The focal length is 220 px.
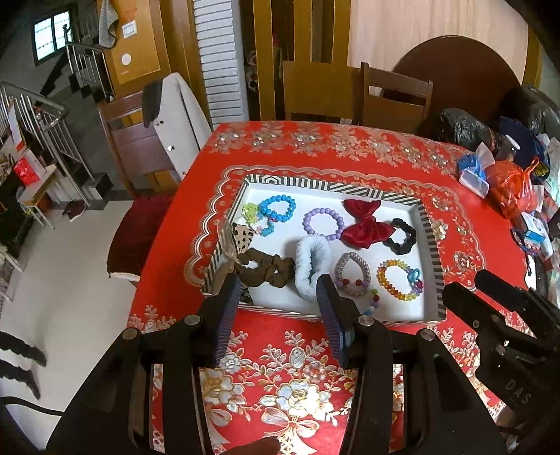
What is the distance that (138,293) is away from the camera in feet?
0.910

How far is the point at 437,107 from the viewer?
28.70 inches

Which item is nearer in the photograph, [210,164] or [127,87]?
[210,164]

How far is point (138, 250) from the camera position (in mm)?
693

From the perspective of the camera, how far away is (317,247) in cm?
27.0

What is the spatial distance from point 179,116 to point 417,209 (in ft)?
2.727

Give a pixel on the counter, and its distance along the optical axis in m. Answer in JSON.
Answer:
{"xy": [350, 154], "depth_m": 0.480}

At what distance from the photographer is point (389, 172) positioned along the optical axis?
44.0 centimetres

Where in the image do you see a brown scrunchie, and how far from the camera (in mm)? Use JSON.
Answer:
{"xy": [263, 270], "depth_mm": 281}

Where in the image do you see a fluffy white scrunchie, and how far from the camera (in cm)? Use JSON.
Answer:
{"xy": [312, 266], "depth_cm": 26.4}

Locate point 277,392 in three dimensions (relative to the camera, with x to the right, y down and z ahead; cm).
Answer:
(0.0, 19.2, 20.1)

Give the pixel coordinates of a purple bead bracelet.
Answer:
(323,224)

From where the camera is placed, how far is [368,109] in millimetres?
790

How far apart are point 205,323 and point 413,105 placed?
1.147 m

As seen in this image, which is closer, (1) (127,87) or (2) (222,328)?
(2) (222,328)

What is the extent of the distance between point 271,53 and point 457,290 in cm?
108.0

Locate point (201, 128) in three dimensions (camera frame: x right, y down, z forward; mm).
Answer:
(-308, -408, 770)

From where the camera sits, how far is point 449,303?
103 mm

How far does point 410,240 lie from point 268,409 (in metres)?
0.325

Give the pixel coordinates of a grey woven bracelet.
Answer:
(352,275)

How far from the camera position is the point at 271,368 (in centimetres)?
22.0

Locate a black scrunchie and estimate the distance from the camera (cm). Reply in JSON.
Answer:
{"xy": [403, 236], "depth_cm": 32.7}

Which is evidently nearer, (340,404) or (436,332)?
(340,404)
